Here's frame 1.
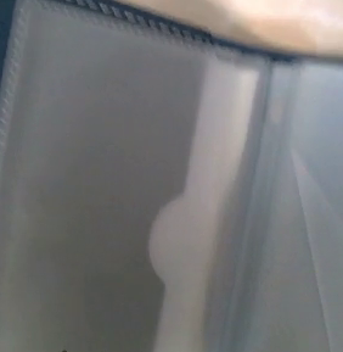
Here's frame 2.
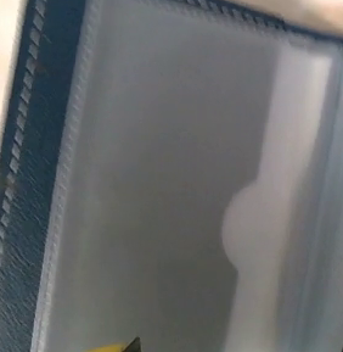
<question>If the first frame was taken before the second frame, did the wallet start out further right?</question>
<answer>no</answer>
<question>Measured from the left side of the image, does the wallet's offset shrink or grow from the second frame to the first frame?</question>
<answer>shrink</answer>
